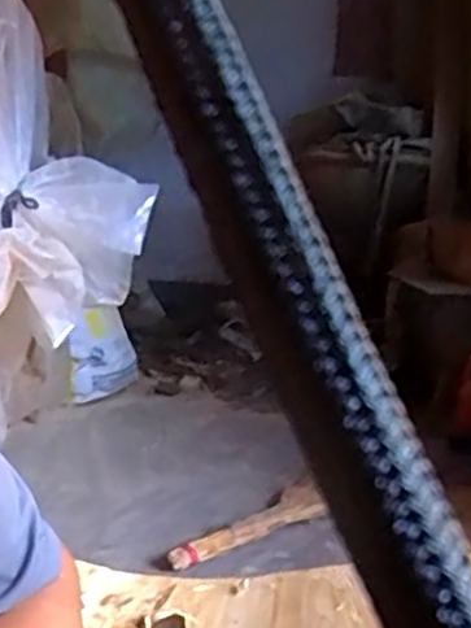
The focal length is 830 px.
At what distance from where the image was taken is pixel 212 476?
226.3cm

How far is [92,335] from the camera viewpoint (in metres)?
2.855

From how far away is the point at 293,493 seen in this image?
77.07 inches

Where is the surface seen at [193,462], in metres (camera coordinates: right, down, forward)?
(-0.121, 0.433, 2.375)

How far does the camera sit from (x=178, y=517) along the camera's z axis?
1946mm

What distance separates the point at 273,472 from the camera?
2.276 metres

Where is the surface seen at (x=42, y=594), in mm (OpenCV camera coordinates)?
(-89, 129, 368)

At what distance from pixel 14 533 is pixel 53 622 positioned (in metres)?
0.045

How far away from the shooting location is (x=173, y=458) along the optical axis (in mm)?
2406

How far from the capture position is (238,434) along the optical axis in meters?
2.611

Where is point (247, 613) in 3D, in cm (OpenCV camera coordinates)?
(0.7, 18.9, 50.9)

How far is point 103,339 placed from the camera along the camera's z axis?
2.880m

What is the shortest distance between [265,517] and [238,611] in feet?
4.517

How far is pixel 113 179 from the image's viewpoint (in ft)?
6.072
